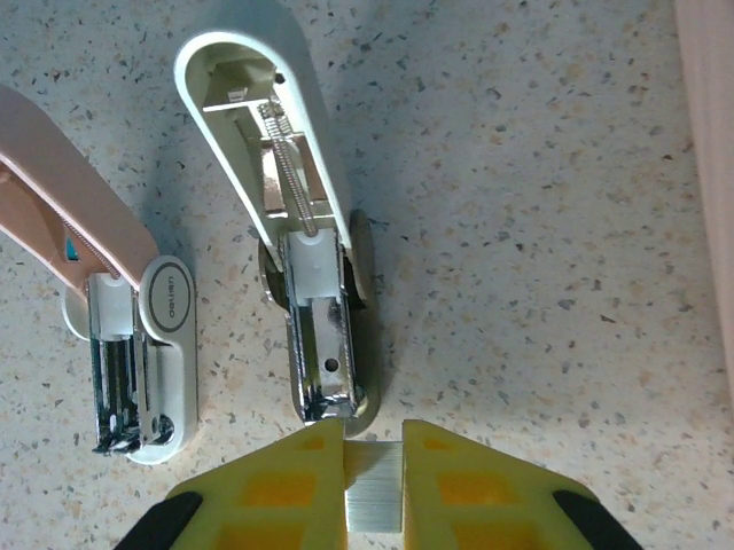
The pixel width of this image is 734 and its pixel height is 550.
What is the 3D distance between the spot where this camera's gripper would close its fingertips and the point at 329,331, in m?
0.04

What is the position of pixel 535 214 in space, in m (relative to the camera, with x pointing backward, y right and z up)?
(-0.130, 0.048, 0.019)

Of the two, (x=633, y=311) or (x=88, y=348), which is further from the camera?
(x=88, y=348)

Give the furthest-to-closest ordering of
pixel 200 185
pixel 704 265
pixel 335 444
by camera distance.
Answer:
pixel 200 185
pixel 704 265
pixel 335 444

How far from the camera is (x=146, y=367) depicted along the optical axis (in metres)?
0.13

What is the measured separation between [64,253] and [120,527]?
0.10 meters

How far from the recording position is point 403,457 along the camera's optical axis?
80 millimetres

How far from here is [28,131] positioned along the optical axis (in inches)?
3.56

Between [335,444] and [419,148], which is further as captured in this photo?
[419,148]

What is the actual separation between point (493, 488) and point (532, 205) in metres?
0.09

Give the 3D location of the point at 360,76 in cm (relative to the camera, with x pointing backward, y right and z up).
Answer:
(-13.8, -0.2, 6.3)

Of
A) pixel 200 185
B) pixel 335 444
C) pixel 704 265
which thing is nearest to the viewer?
pixel 335 444

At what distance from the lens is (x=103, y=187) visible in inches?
4.36

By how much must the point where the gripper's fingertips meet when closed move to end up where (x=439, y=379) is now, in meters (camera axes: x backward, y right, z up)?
(-0.042, 0.020, 0.004)

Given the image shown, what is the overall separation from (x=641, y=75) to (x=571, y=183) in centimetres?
3.6

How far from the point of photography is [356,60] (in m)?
0.14

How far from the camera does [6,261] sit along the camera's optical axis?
0.521ft

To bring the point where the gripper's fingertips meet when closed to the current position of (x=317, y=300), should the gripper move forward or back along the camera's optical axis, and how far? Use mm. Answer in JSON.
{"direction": "forward", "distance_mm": 28}

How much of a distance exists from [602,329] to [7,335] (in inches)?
7.83

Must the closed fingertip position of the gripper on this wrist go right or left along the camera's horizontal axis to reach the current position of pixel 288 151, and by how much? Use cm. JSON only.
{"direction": "left", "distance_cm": 1.8}

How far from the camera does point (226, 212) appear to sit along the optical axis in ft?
0.48

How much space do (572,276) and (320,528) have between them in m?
0.10

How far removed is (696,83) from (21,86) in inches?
8.51

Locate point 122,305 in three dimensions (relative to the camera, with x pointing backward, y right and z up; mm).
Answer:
(-129, -71, -7)

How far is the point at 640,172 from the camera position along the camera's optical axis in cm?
12.5

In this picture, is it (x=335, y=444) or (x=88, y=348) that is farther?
(x=88, y=348)

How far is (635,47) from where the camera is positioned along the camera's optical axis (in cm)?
12.5
